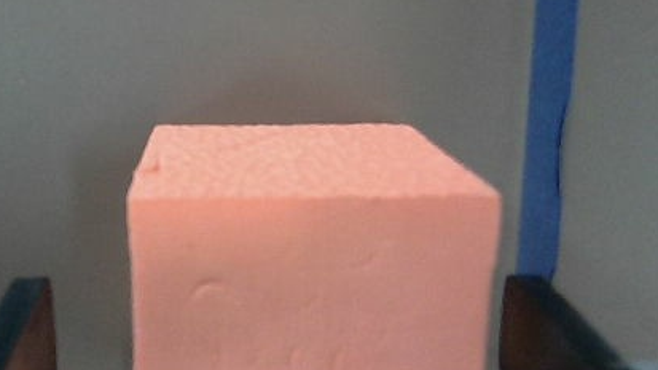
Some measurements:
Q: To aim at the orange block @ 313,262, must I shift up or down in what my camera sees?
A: Up
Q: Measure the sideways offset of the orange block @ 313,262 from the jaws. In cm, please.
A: Right: 0.4 cm
